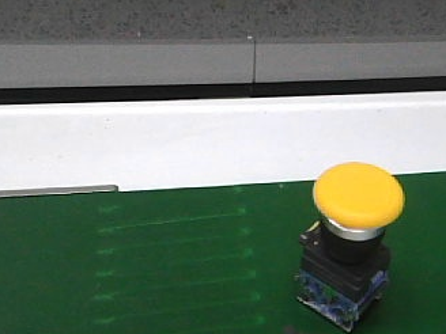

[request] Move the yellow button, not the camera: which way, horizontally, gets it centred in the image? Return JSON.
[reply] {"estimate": "left"}
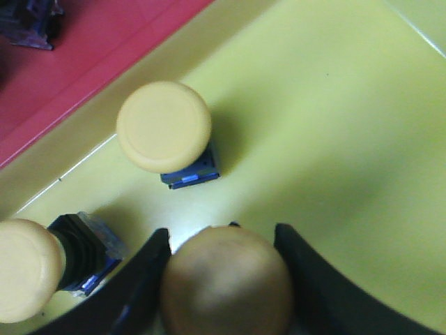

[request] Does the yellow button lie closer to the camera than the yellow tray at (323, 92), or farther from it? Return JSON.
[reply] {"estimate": "closer"}
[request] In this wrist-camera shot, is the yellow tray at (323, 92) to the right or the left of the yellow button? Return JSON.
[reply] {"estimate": "right"}
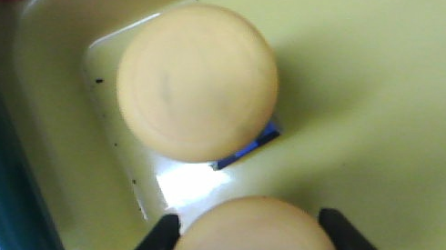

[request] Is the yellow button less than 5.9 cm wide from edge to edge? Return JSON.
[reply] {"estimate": true}
